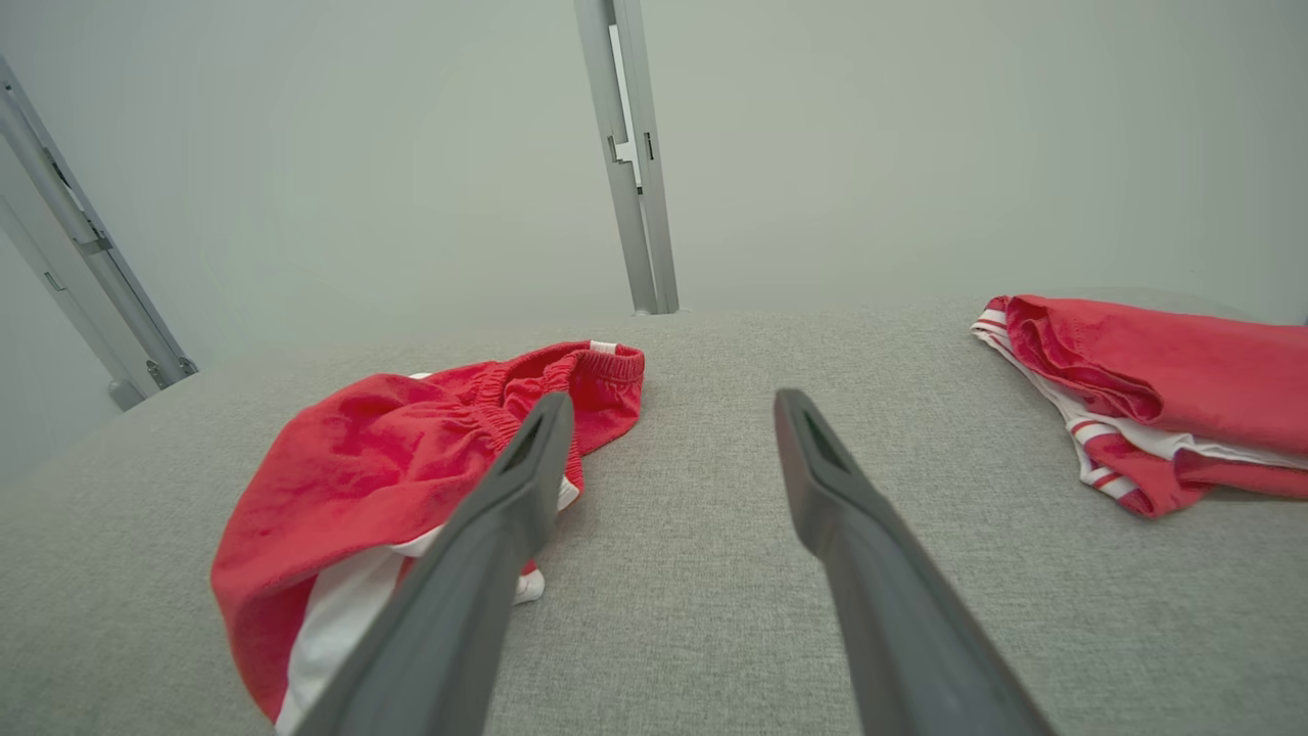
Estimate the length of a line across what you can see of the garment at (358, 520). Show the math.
Actual size ≈ 21.1 cm
Endpoints: (227, 628), (577, 342)
Apparent size = √((577 − 227)² + (628 − 342)²) = 452 px
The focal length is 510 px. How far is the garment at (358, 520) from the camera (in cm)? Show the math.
Distance = focal length × actual size ÷ apparent size = 510 × 21.1 ÷ 452 = 23.8 cm
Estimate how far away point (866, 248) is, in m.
0.715
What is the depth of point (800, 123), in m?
0.648
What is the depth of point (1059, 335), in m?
0.282
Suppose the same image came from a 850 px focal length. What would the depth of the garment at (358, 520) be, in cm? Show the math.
Distance = focal length × actual size ÷ apparent size = 850 × 21.1 ÷ 452 = 39.7 cm
